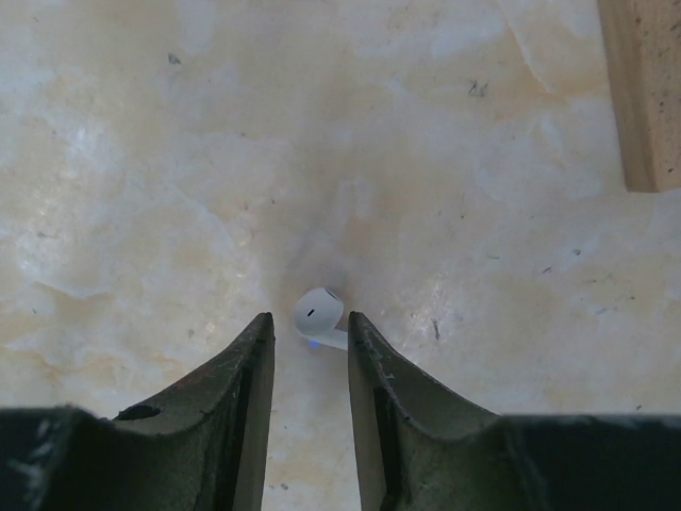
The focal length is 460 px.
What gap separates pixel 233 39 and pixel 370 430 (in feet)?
0.417

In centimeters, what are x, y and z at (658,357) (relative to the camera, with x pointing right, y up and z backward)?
(11.8, -3.8, -17.3)

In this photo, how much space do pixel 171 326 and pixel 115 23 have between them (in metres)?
0.104

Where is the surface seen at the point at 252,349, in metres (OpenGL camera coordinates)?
(-0.021, -0.022, -0.106)

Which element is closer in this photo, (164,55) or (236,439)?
(236,439)

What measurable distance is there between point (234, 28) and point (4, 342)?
0.140 metres

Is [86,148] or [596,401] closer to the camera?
[86,148]

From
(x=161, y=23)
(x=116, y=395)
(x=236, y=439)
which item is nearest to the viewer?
(x=236, y=439)

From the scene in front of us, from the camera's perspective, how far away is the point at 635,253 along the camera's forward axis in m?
0.166

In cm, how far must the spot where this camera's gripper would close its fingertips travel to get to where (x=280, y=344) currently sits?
2.5

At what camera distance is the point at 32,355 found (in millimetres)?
165

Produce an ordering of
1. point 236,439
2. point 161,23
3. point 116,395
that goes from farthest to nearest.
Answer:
1. point 116,395
2. point 161,23
3. point 236,439

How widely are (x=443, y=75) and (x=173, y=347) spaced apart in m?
0.134

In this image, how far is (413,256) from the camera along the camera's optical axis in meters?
0.163

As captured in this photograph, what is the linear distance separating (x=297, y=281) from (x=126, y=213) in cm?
6.4

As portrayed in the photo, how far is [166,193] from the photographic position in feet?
0.514

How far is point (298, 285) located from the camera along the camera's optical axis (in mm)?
164

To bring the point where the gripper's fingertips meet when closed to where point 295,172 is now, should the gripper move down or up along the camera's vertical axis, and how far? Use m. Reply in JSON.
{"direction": "up", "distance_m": 0.050}

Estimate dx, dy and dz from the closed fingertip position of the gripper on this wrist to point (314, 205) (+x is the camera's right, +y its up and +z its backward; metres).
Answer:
(0.000, 0.039, -0.011)

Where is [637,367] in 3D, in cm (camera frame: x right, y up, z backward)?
(11.1, -4.2, -17.3)

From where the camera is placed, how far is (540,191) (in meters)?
0.161

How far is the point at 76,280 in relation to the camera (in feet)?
0.527

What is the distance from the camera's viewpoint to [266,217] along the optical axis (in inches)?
6.27

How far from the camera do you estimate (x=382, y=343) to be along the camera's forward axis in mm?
116

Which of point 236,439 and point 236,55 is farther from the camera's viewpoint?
point 236,55

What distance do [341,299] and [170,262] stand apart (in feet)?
0.203

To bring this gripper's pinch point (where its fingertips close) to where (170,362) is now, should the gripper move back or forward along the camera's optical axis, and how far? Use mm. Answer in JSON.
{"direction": "forward", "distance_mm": 18}
